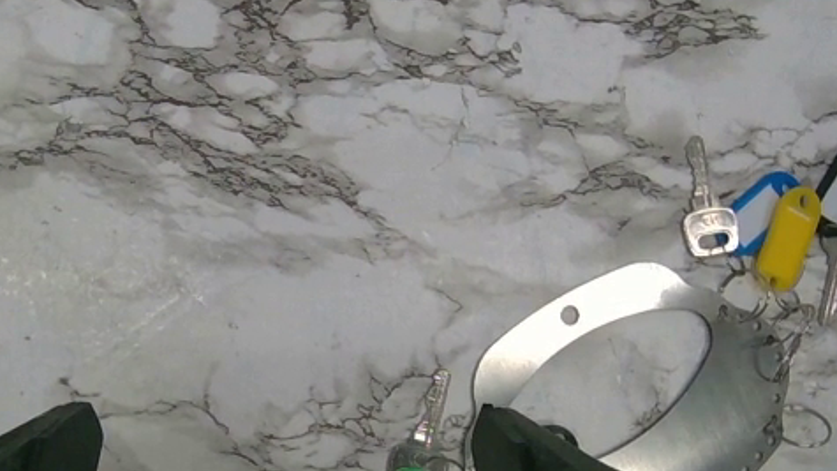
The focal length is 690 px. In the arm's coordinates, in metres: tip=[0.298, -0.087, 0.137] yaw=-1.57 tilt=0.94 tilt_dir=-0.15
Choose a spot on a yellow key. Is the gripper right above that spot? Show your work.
Yellow key: at (790, 237)
Where the gripper would land: (238, 398)
Error right in the image ≈ 0.245 m
Error up in the image ≈ 0.070 m
Image right, in the arm's axes = (cos(yaw), sin(yaw)) = (cos(-1.57), sin(-1.57)) = (0.001, -1.000)
Image up, in the arm's axes = (-sin(yaw), cos(yaw)) = (1.000, 0.001)
Move = error right · image right + error up · image up = 0.245 · (0.001, -1.000) + 0.070 · (1.000, 0.001) = (0.070, -0.245) m
Target = tip + move = (0.298, -0.087) + (0.070, -0.245) = (0.368, -0.332) m
Distance to move = √(0.070² + (-0.245)²) = 0.255 m
Lined up (within 0.02 m)? 0.255 ≥ 0.02, so no
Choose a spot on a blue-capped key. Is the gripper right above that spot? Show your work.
Blue-capped key: at (755, 207)
Where the gripper would land: (238, 398)
Error right in the image ≈ 0.232 m
Error up in the image ≈ 0.084 m
Image right, in the arm's axes = (cos(yaw), sin(yaw)) = (cos(-1.57), sin(-1.57)) = (0.001, -1.000)
Image up, in the arm's axes = (-sin(yaw), cos(yaw)) = (1.000, 0.001)
Move = error right · image right + error up · image up = 0.232 · (0.001, -1.000) + 0.084 · (1.000, 0.001) = (0.084, -0.232) m
Target = tip + move = (0.298, -0.087) + (0.084, -0.232) = (0.382, -0.319) m
Distance to move = √(0.084² + (-0.232)²) = 0.247 m
Lined up (within 0.02 m)? 0.247 ≥ 0.02, so no
